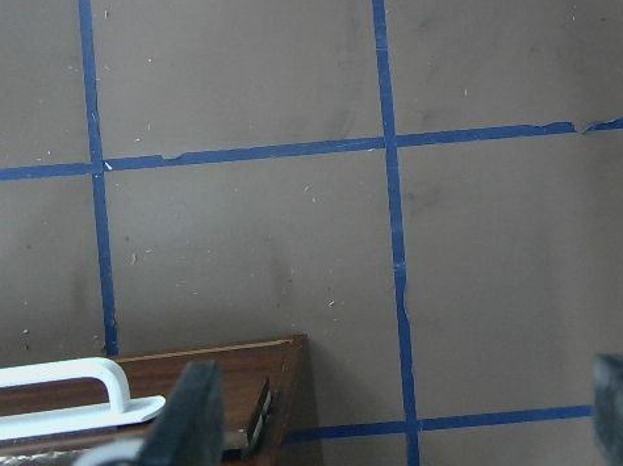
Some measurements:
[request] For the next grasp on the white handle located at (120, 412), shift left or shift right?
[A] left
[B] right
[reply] [A] left
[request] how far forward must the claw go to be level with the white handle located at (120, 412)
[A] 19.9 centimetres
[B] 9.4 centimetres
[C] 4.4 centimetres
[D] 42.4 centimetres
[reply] [A] 19.9 centimetres
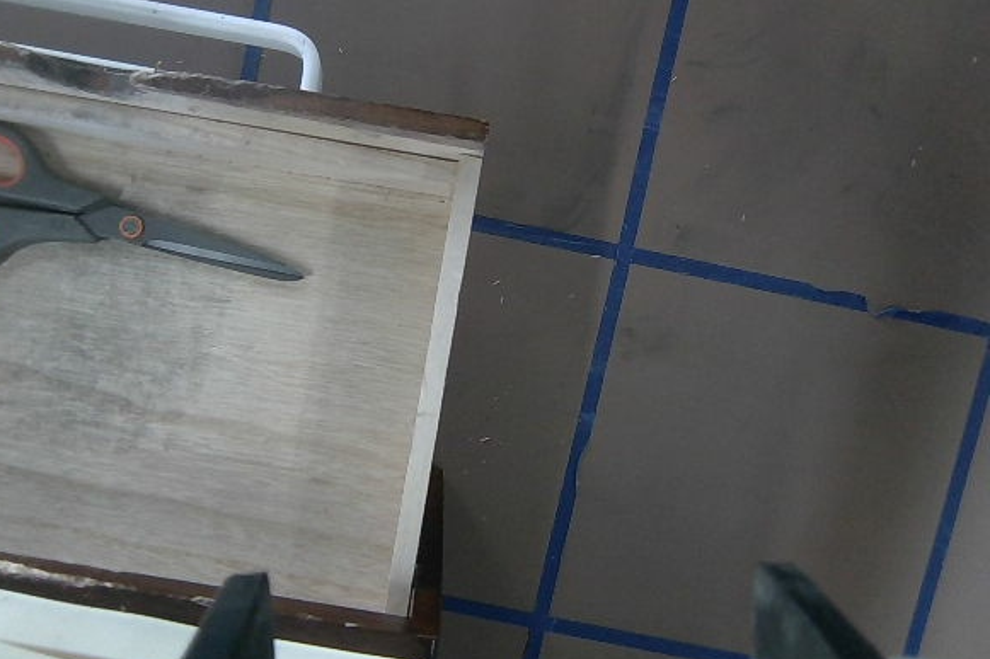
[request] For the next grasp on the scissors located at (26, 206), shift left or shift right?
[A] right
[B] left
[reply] [B] left
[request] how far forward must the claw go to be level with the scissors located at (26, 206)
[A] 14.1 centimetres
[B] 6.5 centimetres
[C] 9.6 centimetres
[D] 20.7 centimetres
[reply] [D] 20.7 centimetres
